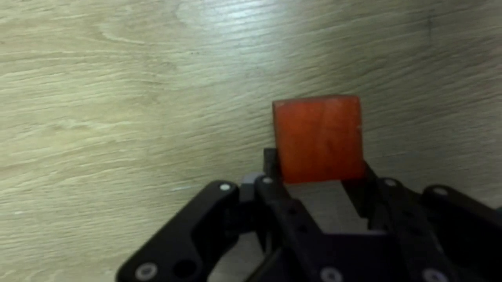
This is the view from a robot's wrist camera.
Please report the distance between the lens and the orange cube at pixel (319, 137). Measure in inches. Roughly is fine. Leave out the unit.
5
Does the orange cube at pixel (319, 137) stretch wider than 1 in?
Yes.
